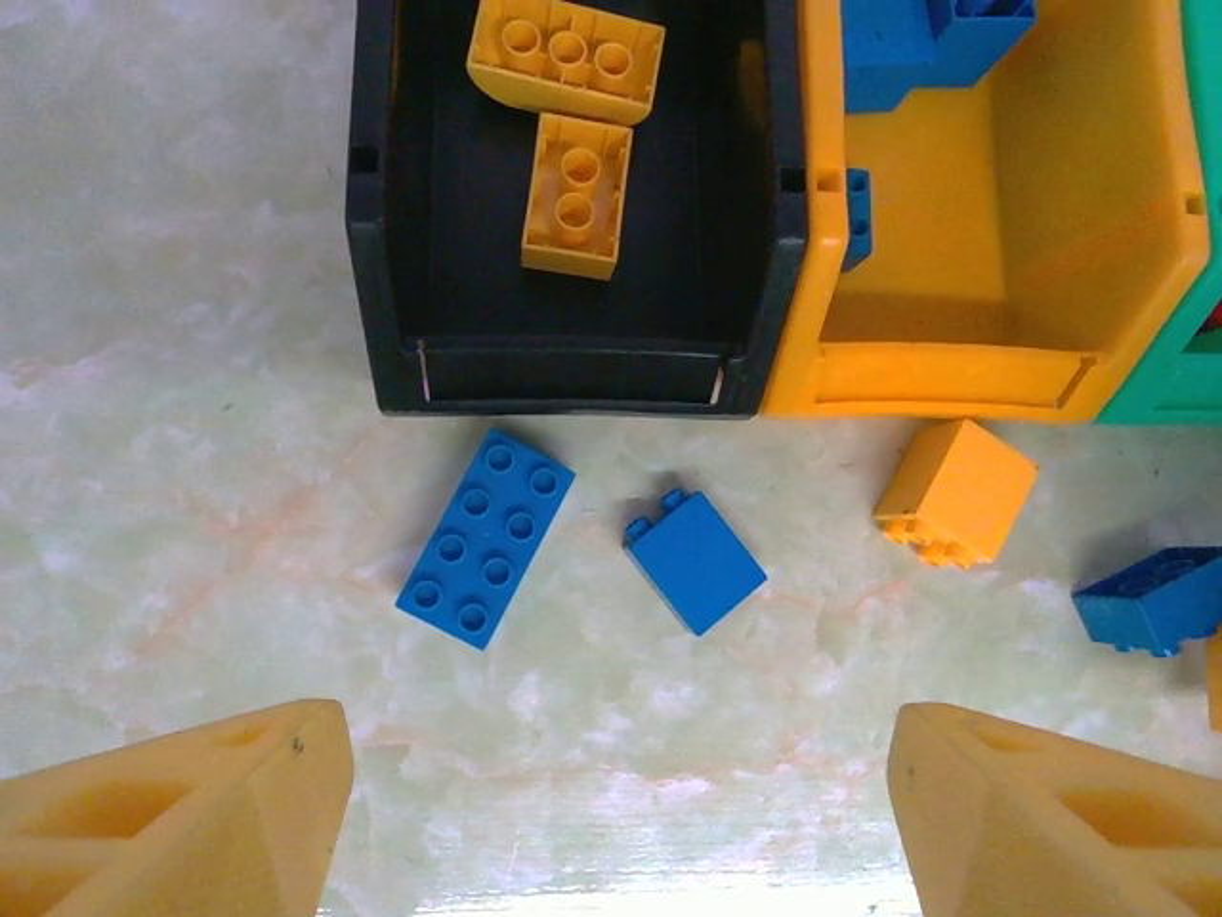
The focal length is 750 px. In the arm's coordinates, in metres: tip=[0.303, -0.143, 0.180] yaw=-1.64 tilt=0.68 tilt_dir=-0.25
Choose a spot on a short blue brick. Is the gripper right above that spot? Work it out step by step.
Short blue brick: pixel (694, 560)
Where the gripper would land: (549, 616)
Error right in the picture ≈ 0.047 m
Error up in the picture ≈ 0.020 m
Picture right, in the arm's axes = (cos(yaw), sin(yaw)) = (cos(-1.64), sin(-1.64)) = (-0.069, -0.998)
Picture up, in the arm's axes = (-sin(yaw), cos(yaw)) = (0.998, -0.069)
Move = error right · picture right + error up · picture up = 0.047 · (-0.069, -0.998) + 0.020 · (0.998, -0.069) = (0.017, -0.048) m
New position = tip + move = (0.303, -0.143) + (0.017, -0.048) = (0.320, -0.191) m
Distance to move = √(0.017² + (-0.048)²) = 0.051 m
Lined up (within 0.02 m)? 0.051 ≥ 0.02, so no
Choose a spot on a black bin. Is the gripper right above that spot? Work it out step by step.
Black bin: pixel (382, 230)
Where the gripper would land: (549, 616)
Error right in the picture ≈ -0.049 m
Error up in the picture ≈ 0.100 m
Picture right, in the arm's axes = (cos(yaw), sin(yaw)) = (cos(-1.64), sin(-1.64)) = (-0.069, -0.998)
Picture up, in the arm's axes = (-sin(yaw), cos(yaw)) = (0.998, -0.069)
Move = error right · picture right + error up · picture up = -0.049 · (-0.069, -0.998) + 0.100 · (0.998, -0.069) = (0.103, 0.042) m
New position = tip + move = (0.303, -0.143) + (0.103, 0.042) = (0.406, -0.101) m
Distance to move = √(0.103² + 0.042²) = 0.111 m
Lined up (within 0.02 m)? 0.111 ≥ 0.02, so no
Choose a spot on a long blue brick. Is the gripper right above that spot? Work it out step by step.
Long blue brick: pixel (484, 537)
Where the gripper would land: (549, 616)
Error right in the picture ≈ -0.023 m
Error up in the picture ≈ 0.025 m
Picture right, in the arm's axes = (cos(yaw), sin(yaw)) = (cos(-1.64), sin(-1.64)) = (-0.069, -0.998)
Picture up, in the arm's axes = (-sin(yaw), cos(yaw)) = (0.998, -0.069)
Move = error right · picture right + error up · picture up = -0.023 · (-0.069, -0.998) + 0.025 · (0.998, -0.069) = (0.027, 0.021) m
New position = tip + move = (0.303, -0.143) + (0.027, 0.021) = (0.330, -0.122) m
Distance to move = √(0.027² + 0.021²) = 0.034 m
Lined up (within 0.02 m)? 0.034 ≥ 0.02, so no
